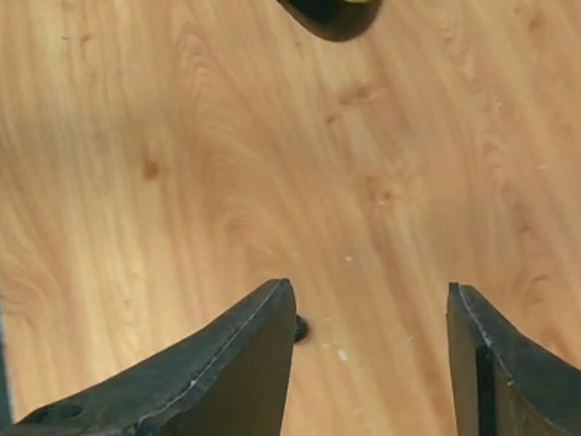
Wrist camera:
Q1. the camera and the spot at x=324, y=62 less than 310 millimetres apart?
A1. no

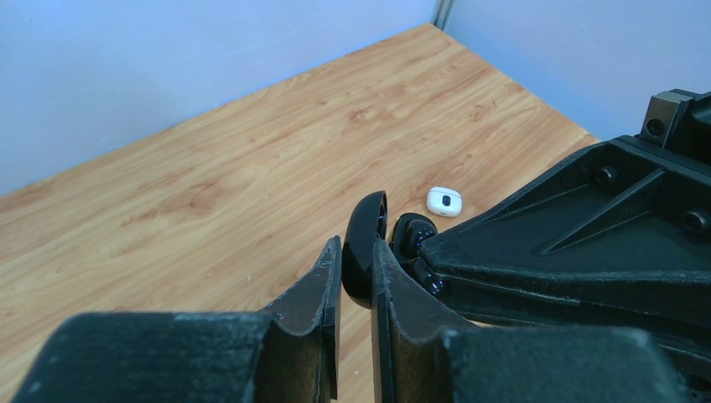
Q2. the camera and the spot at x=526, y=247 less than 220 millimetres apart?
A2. yes

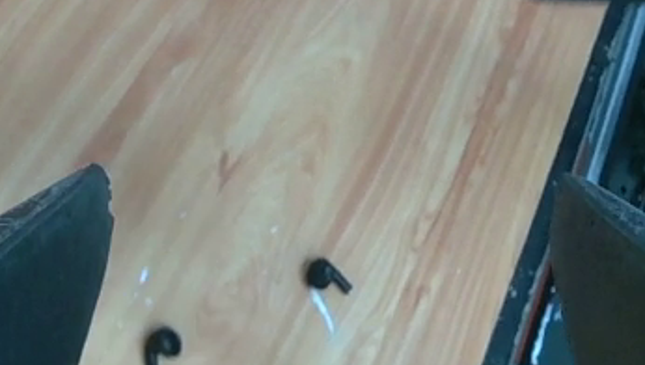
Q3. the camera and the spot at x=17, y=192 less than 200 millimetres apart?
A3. no

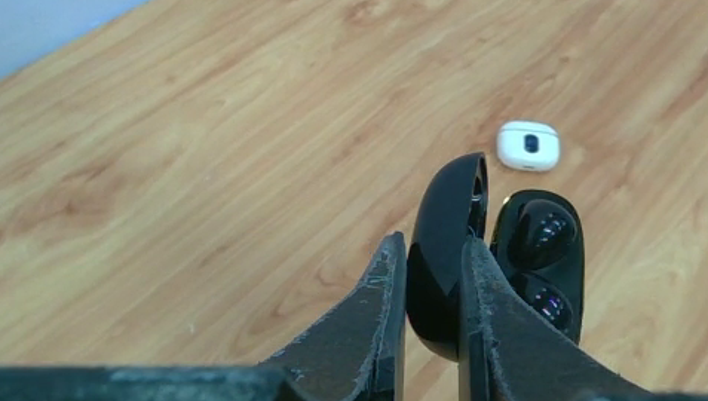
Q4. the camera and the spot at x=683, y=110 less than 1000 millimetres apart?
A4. yes

